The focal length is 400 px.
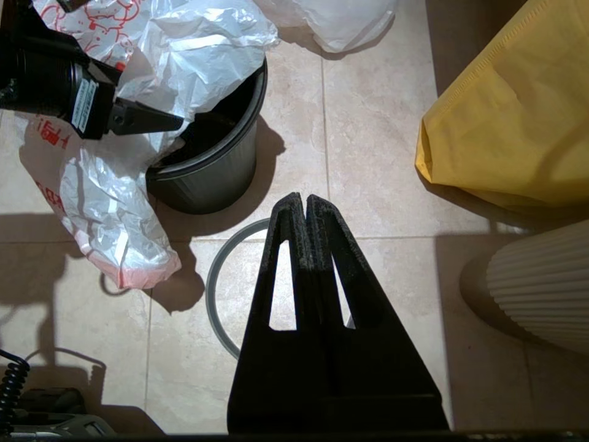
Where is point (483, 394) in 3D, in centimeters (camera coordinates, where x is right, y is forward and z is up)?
(29.9, 63.2, -27.6)

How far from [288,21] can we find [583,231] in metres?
0.576

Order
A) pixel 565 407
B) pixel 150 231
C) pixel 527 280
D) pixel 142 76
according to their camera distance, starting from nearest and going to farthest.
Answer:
1. pixel 142 76
2. pixel 150 231
3. pixel 527 280
4. pixel 565 407

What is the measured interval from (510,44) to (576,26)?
0.077m

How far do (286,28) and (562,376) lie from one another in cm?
77.9

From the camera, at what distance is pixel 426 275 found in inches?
26.49

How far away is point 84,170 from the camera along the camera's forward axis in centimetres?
40.3

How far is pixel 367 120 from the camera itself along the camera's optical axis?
28.91 inches

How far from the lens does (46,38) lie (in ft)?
1.013

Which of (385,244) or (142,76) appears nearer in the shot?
(142,76)

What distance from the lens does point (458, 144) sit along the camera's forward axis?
0.604 metres

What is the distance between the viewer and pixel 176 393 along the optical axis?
612 mm

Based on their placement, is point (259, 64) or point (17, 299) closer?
point (259, 64)

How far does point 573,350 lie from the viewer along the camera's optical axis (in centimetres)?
52.4

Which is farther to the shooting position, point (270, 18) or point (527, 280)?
point (270, 18)

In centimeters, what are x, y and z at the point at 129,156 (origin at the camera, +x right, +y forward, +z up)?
(-17.4, 40.3, 6.7)

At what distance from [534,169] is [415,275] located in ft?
0.792

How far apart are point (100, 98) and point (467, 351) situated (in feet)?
2.081

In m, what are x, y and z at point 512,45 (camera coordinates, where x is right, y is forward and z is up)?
(0.259, 0.478, 0.210)

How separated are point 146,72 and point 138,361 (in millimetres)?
462

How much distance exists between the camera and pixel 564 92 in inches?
17.64

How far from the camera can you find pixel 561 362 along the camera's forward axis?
0.648 metres

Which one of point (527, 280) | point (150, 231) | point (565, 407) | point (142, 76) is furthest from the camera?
point (565, 407)
